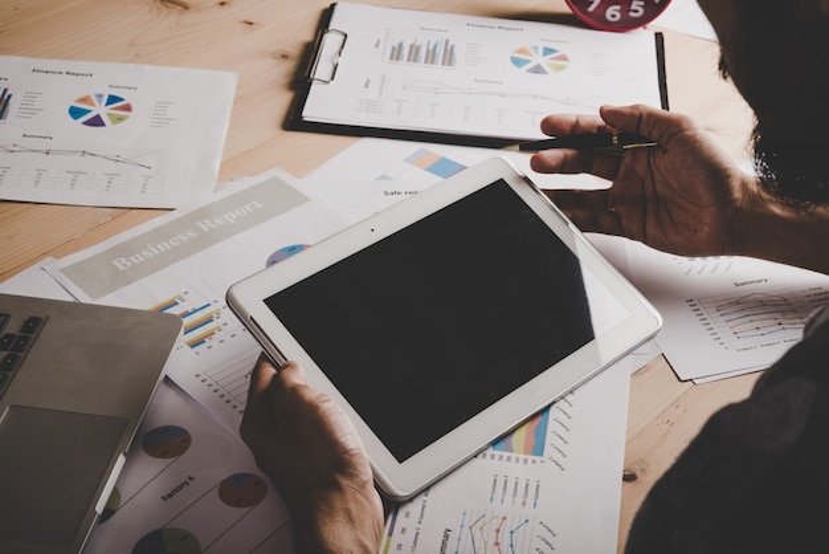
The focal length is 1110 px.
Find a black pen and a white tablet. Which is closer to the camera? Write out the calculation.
Black pen: at (585, 142), depth ≈ 84.2 cm
White tablet: at (446, 321), depth ≈ 71.9 cm
Compare the depths: 71.9 < 84.2
Closer: white tablet
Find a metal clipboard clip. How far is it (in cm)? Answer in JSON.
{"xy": [327, 55], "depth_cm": 95.0}
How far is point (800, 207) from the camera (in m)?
0.798
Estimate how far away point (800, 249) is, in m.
0.799
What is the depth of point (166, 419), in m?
0.723
